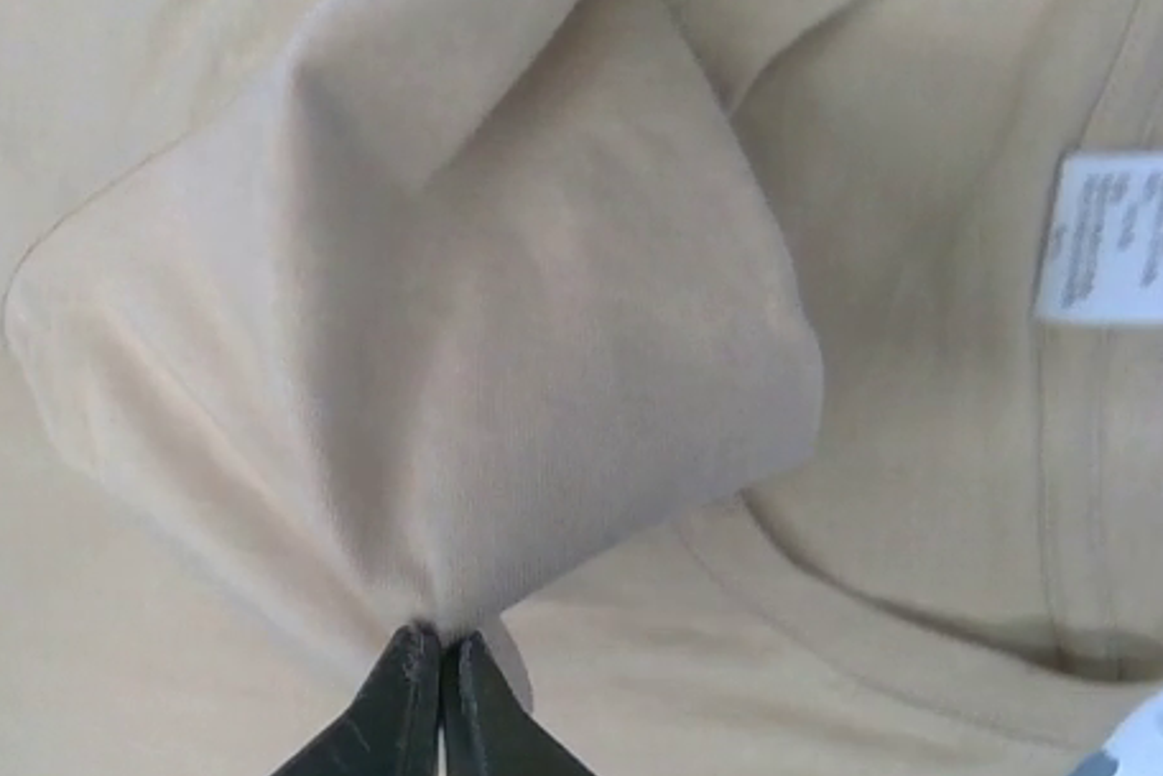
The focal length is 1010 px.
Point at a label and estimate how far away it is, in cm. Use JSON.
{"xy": [1148, 241], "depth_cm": 18.5}
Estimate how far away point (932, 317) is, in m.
0.205
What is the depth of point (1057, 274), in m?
0.193
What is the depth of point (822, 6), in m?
0.188
